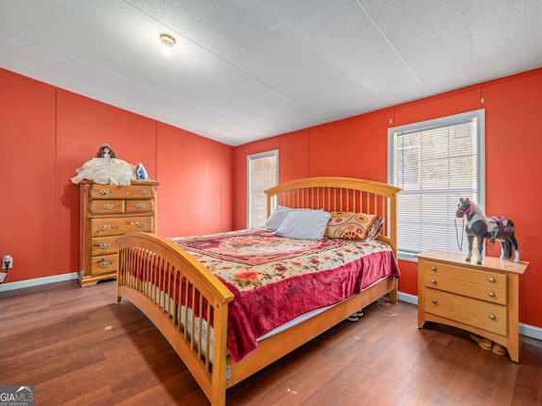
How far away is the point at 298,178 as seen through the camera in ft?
13.2

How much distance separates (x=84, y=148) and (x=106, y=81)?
106 centimetres

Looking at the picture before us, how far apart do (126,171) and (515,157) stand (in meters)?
4.32

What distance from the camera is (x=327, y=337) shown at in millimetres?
2120

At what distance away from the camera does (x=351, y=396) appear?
4.74 ft

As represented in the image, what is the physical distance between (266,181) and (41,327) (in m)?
3.37

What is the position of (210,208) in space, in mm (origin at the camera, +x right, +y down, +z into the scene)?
(-1159, 111, 4929)

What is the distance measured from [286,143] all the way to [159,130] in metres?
2.12

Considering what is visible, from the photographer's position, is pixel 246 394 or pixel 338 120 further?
pixel 338 120

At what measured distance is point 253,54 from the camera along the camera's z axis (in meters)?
2.28

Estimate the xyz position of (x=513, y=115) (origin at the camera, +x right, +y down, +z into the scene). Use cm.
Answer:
(214, -77, 217)

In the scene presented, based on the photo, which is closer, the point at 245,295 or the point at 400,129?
the point at 245,295

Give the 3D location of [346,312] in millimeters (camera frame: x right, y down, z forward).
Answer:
(646, 934, 2149)

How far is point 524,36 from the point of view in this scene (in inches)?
67.7

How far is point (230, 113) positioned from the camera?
145 inches

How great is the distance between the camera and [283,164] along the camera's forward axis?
426 cm

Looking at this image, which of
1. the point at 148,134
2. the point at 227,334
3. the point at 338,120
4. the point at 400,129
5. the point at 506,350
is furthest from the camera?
the point at 148,134

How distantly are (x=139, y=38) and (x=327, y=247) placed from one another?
2525 millimetres

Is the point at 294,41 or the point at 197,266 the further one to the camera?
the point at 294,41

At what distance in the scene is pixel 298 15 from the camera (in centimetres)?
177

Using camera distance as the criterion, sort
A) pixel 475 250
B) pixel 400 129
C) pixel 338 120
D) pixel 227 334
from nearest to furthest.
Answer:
1. pixel 227 334
2. pixel 475 250
3. pixel 400 129
4. pixel 338 120

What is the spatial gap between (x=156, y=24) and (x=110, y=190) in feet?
7.27

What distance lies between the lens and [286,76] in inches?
101
